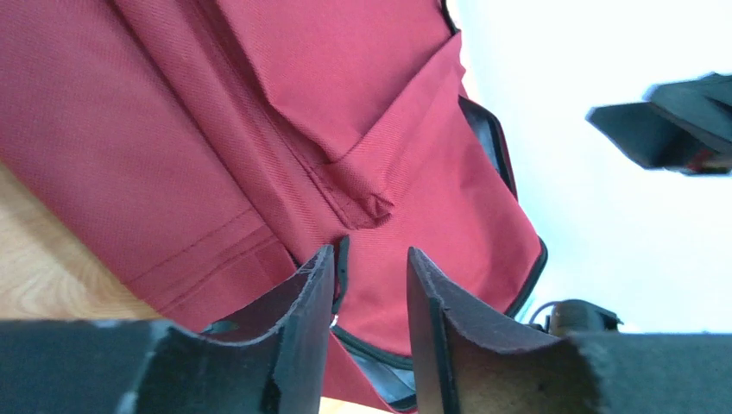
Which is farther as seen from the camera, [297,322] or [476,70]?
[476,70]

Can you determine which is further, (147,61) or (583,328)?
(583,328)

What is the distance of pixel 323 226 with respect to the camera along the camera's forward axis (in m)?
0.191

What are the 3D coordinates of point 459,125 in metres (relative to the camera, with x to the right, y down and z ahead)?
(0.084, -0.083, 0.362)

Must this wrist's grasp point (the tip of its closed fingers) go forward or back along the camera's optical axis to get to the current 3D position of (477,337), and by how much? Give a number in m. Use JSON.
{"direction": "back", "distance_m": 0.085}

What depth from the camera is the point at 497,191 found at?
0.355 meters

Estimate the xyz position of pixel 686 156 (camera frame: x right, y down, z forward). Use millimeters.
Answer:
(271, -47, 318)

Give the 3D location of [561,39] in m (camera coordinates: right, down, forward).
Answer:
(0.355, -0.323, 0.696)

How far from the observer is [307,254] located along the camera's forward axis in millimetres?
187

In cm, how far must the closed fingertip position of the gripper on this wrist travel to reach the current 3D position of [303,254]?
5.0

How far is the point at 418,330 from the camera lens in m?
0.111

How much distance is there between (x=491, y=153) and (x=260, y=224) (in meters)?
0.287

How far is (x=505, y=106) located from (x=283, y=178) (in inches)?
27.47

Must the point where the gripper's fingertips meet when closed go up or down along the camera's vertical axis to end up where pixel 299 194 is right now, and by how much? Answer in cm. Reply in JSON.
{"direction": "up", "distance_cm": 2.5}

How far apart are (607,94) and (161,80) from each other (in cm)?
73.7

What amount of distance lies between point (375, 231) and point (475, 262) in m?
0.147

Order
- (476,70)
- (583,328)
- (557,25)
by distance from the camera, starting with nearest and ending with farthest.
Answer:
(583,328), (557,25), (476,70)

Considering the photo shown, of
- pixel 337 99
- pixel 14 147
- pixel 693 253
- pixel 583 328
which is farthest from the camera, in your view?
pixel 693 253

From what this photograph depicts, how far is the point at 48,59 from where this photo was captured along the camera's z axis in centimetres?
13.8

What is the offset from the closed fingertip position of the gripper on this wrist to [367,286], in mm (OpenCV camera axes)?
(-2, 29, 76)

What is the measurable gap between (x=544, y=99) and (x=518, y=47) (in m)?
0.118

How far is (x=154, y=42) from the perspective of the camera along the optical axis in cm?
15.1

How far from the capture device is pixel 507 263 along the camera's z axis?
331 millimetres

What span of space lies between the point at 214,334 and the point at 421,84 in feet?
0.663

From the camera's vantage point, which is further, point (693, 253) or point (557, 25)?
point (557, 25)

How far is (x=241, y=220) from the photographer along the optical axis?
0.179 meters

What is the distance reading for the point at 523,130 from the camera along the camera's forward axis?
75.2 centimetres
